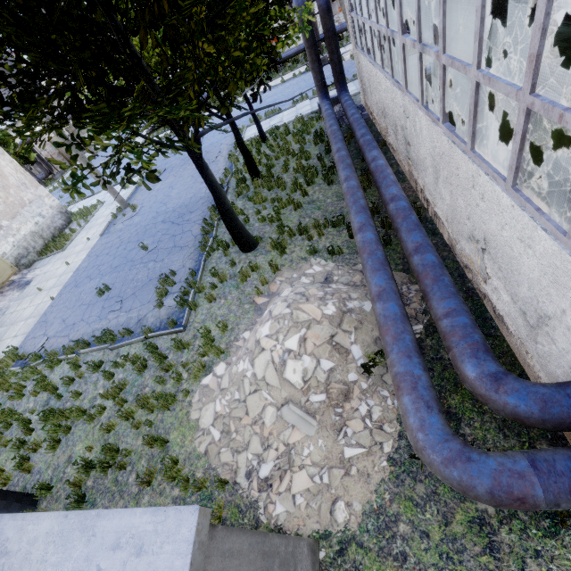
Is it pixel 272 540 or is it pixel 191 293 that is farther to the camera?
pixel 191 293

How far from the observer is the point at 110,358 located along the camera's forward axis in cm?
941

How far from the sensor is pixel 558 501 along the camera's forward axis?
306 cm

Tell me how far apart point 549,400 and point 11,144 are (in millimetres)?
51031

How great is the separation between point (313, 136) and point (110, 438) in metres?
15.1

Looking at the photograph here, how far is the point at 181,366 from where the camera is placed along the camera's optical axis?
7.75 meters

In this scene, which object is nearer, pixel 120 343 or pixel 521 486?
pixel 521 486

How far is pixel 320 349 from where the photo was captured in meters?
5.77

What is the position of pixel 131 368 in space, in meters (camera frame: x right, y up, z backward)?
(-4.70, -2.52, -8.71)

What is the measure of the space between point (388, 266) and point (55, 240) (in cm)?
2355

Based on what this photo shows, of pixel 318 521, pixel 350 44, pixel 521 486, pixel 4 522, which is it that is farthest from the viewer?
pixel 350 44

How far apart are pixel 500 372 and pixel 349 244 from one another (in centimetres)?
544

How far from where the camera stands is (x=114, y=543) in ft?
7.23

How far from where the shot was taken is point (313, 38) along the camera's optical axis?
1325 cm

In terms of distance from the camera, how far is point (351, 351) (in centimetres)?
583

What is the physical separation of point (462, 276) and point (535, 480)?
14.3 feet

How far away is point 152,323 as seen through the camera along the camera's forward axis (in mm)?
9805

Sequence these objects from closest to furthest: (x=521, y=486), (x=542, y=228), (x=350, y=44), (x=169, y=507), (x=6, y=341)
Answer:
(x=169, y=507)
(x=521, y=486)
(x=542, y=228)
(x=6, y=341)
(x=350, y=44)

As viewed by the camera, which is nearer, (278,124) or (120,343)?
(120,343)

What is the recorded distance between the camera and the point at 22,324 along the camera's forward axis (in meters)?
13.6

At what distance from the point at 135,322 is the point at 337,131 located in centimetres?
1063

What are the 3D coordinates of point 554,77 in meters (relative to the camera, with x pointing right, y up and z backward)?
(4.60, 3.56, -4.88)

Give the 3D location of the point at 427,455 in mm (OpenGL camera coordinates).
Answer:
(1842, -2200, -3695)
